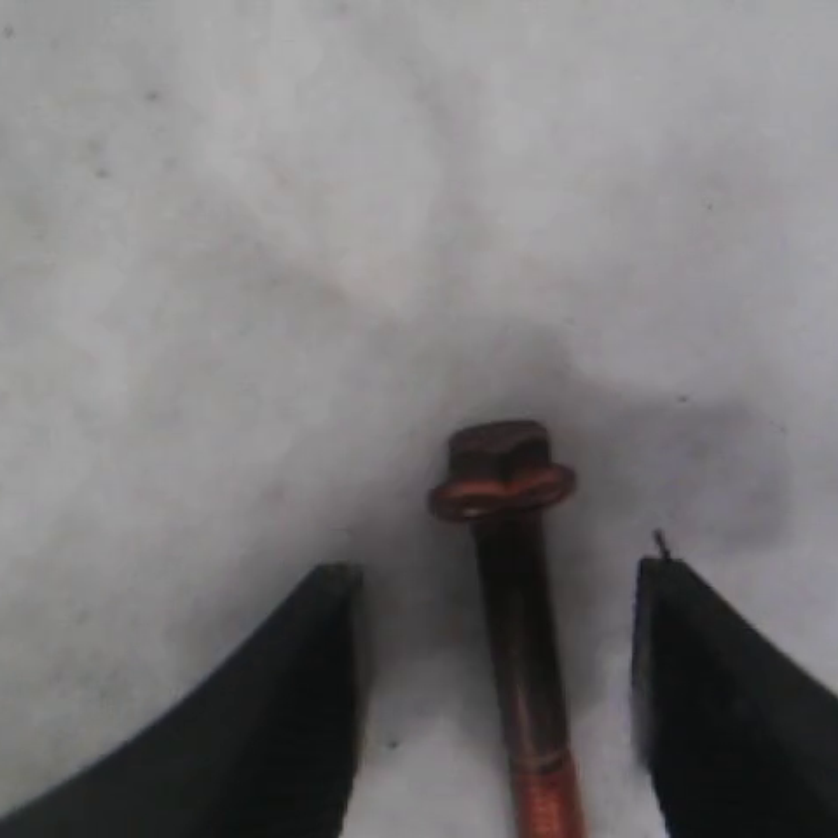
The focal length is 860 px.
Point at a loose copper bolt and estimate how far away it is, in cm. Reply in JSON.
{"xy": [508, 576], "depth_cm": 12.0}
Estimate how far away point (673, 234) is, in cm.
13.0
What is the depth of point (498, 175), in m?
0.123
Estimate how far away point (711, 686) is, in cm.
8.5
